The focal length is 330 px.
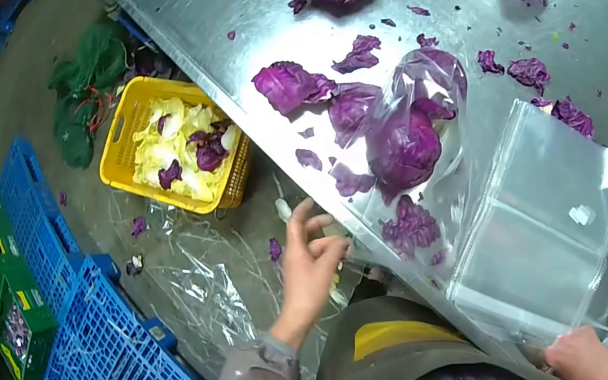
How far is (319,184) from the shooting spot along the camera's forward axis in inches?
18.72

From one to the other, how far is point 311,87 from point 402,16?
0.697 ft

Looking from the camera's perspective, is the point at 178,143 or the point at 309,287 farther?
the point at 178,143

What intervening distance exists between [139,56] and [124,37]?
0.140m

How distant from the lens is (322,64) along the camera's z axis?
51.0cm

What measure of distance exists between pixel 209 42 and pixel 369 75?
306 millimetres

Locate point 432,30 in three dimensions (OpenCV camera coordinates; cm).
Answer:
(20.3, -27.9, 48.8)

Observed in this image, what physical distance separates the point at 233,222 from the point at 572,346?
124.6cm

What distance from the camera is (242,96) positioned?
0.536 meters

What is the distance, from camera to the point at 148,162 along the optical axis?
1.287 metres

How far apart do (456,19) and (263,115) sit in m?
0.371

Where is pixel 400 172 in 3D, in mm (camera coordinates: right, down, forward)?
(116, -22, 390)

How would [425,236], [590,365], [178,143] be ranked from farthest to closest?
[178,143]
[425,236]
[590,365]

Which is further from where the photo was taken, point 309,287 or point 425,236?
point 425,236

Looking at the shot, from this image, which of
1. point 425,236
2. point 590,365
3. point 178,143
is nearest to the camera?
point 590,365

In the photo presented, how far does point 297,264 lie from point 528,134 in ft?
1.320

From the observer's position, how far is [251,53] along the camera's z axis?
542 mm

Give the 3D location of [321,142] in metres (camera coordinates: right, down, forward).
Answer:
(0.025, -0.072, 0.499)

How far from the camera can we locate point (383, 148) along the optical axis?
0.397 meters

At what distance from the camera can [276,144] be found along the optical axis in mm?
489

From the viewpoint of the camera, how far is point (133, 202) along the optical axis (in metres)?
1.443

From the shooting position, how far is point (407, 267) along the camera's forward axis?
1.413ft
